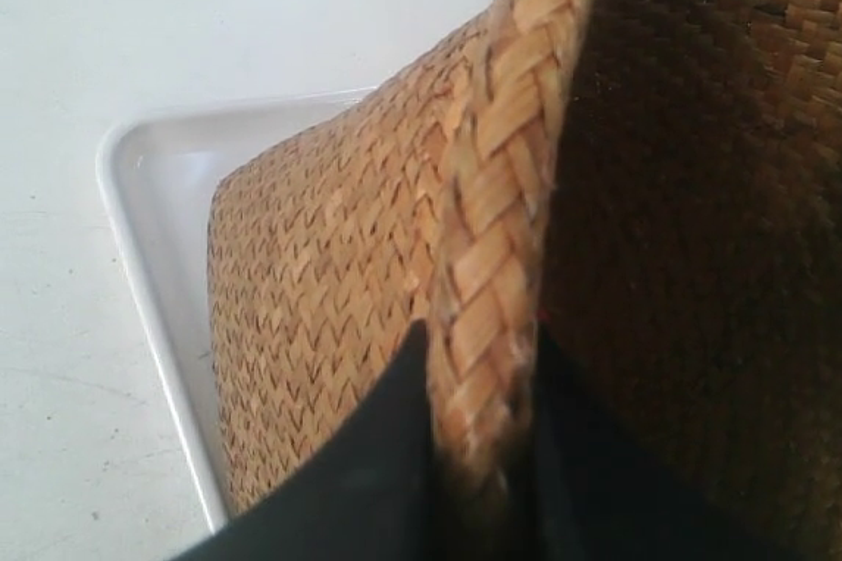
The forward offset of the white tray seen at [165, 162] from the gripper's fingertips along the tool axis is 22.5 centimeters.
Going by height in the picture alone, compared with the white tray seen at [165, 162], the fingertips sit lower.
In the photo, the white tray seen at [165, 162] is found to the left of the gripper.
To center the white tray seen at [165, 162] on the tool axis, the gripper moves 14.5 centimeters to the left and 4.3 centimeters down.
